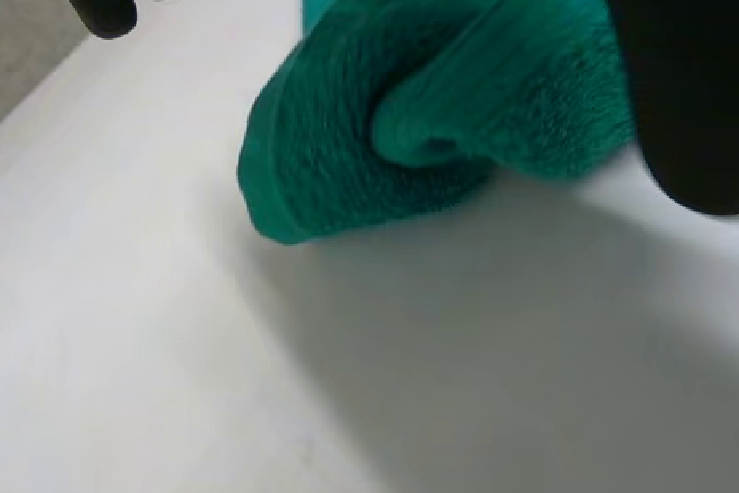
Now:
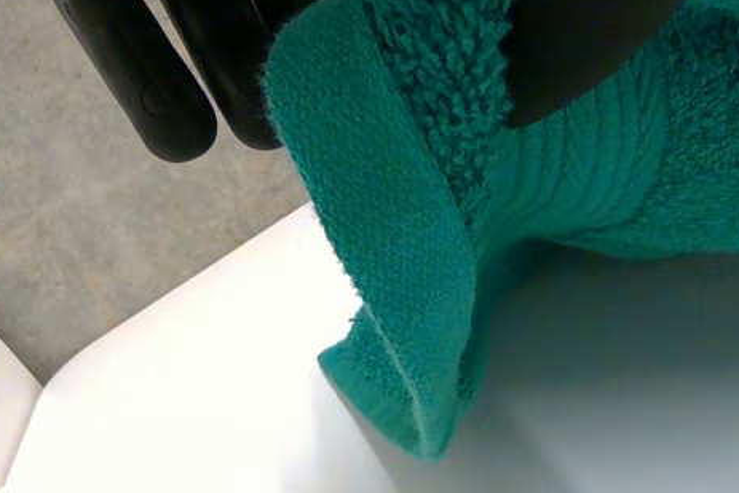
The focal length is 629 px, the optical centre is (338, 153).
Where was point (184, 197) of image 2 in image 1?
out of view
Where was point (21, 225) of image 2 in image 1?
out of view
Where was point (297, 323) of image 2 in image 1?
[27, 182]
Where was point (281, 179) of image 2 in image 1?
[9, 57]
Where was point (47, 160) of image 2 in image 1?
out of view
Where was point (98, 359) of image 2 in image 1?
out of view
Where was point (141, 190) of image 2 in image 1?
out of view
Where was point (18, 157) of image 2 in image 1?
out of view
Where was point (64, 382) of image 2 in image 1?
out of view
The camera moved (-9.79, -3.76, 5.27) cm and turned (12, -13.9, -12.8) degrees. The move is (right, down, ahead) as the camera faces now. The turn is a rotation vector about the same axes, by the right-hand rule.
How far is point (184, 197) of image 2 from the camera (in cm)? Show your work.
Same point in image 1: out of view, so can't triangulate
Estimated depth ≈ 62.6 cm
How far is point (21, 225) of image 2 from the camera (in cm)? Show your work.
Same point in image 1: out of view, so can't triangulate
Estimated depth ≈ 59.3 cm
